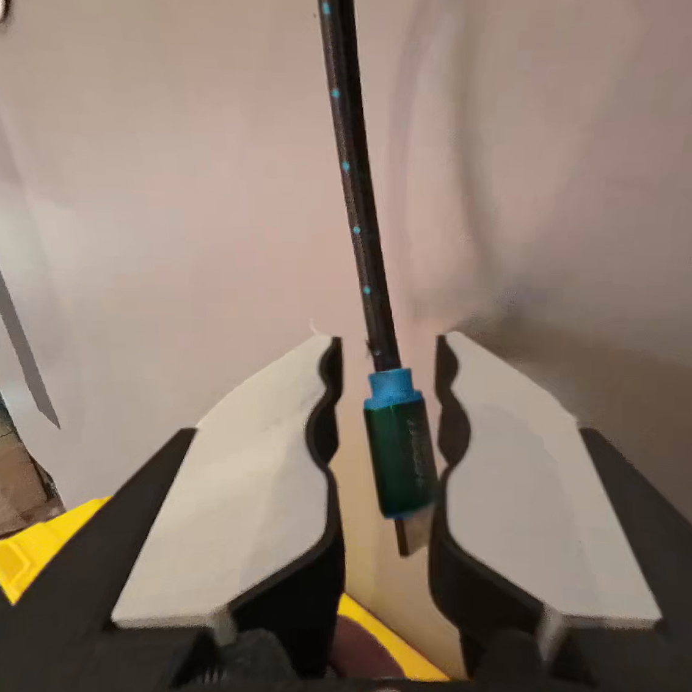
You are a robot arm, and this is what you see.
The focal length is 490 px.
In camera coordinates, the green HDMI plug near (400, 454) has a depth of 0.110 m.
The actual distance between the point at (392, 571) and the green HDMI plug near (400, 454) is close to 0.123 m.
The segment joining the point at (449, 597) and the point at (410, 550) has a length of 0.053 m.
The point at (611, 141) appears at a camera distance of 0.098 m.
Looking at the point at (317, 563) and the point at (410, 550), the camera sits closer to the point at (317, 563).
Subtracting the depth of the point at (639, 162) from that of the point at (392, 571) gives 0.112 m.
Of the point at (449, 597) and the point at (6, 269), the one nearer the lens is the point at (449, 597).
